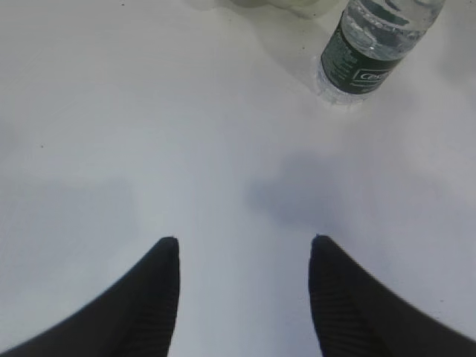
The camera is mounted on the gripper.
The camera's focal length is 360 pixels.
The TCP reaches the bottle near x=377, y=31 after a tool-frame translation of 0.092 metres to the right, 0.068 metres up and 0.168 metres forward.
